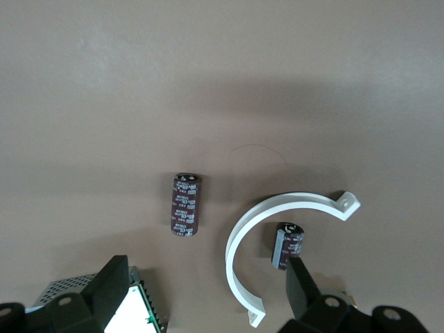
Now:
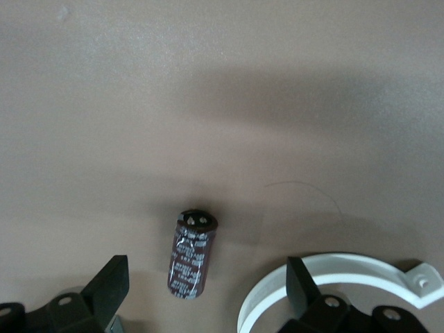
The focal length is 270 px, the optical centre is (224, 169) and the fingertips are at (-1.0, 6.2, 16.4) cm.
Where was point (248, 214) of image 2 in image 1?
[223, 171]
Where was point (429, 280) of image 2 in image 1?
[349, 201]
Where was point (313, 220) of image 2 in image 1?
[268, 171]
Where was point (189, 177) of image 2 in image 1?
[179, 150]
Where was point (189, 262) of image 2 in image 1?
[185, 208]
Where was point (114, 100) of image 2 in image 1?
[120, 100]
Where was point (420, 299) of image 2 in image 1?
[343, 213]
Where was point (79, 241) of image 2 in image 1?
[100, 209]
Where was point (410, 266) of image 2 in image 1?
[338, 196]
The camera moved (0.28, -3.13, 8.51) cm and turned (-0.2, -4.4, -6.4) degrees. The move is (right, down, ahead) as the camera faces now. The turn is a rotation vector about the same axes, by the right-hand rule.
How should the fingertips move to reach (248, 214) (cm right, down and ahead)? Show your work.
In image 1: (223, 171)
Lens distortion: small
With the camera's turn undone = (223, 171) rotated by (0.2, 4.4, 6.4) degrees = (244, 171)
Shift in y = 171 − 214 = -43 px
Pixels from centre = 171 − 169 = 2 px
Depth = (focal length × move down − pixels from centre × move ahead) ÷ shift = (270 × (-3.13) − 2 × 8.51) ÷ (-43) = (-845.1 − 17.02) ÷ (-43) = -862.12 ÷ (-43) = 20.0 cm
Right of the camera = (x − centre x) × depth ÷ focal length = (248 − 224) × 20.0 ÷ 270 = 1.8 cm
Down from the camera = (y − centre y) × depth ÷ focal length = (214 − 169) × 20.0 ÷ 270 = 3.3 cm
From the fingertips = (right, down, depth) − fingertips = (1.8, 3.3, 20.0) − (-1.0, 6.2, 16.4) = (2.8, -2.9, 3.6) cm
Between the fingers? no
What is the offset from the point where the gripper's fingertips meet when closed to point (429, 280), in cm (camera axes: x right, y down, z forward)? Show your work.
In image 1: (349, 201)
Lens distortion: small
With the camera's turn undone = (349, 201) rotated by (0.2, 4.4, 6.4) degrees = (370, 217)
Shift in y = 217 − 280 = -63 px
Pixels from centre = 217 − 169 = 48 px
Depth = (focal length × move down − pixels from centre × move ahead) ÷ shift = (270 × (-3.13) − 48 × 8.51) ÷ (-63) = (-845.1 − 408.48) ÷ (-63) = -1253.58 ÷ (-63) = 19.9 cm
Right of the camera ≈ 15.4 cm
Down from the camera ≈ 8.3 cm
From the fingertips = (right, down, depth) − fingertips = (15.4, 8.3, 19.9) − (-1.0, 6.2, 16.4) = (16.4, 2.1, 3.5) cm
Between the fingers? no
